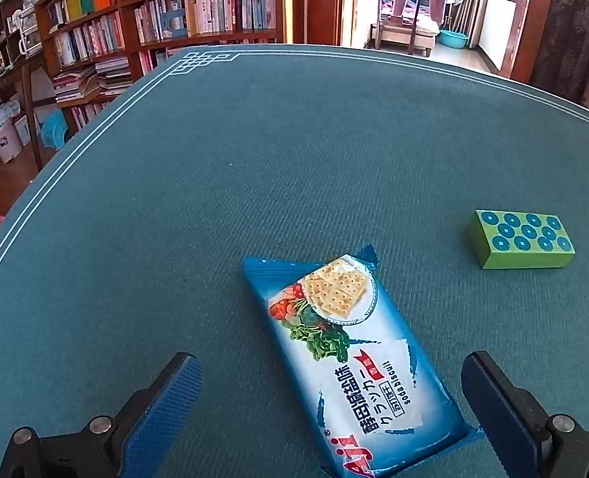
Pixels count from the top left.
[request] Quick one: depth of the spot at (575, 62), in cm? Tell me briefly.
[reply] Relative to the camera, the spot at (575, 62) sits at a depth of 51.6 cm.
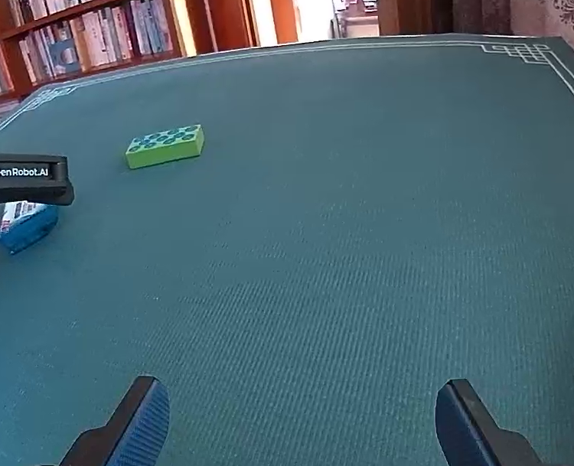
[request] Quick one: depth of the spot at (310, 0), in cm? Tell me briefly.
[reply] Relative to the camera, the spot at (310, 0) sits at a depth of 281.2 cm.
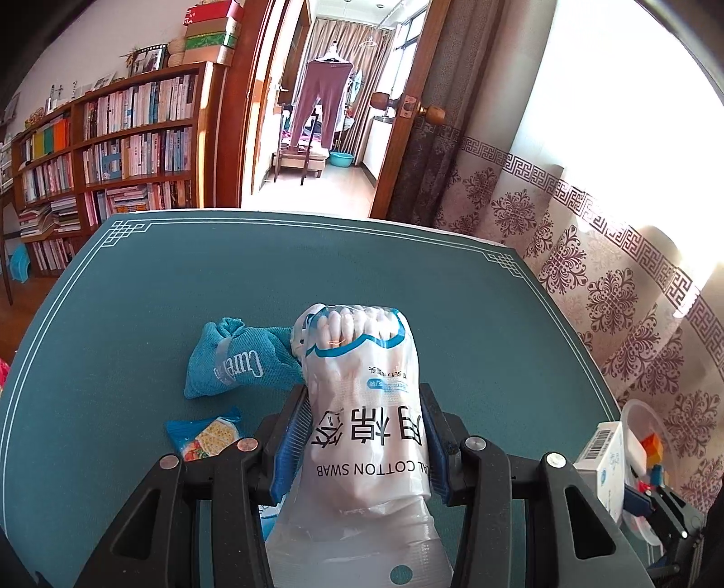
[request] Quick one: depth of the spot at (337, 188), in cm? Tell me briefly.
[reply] Relative to the camera, the spot at (337, 188) sits at a depth of 284.3 cm.
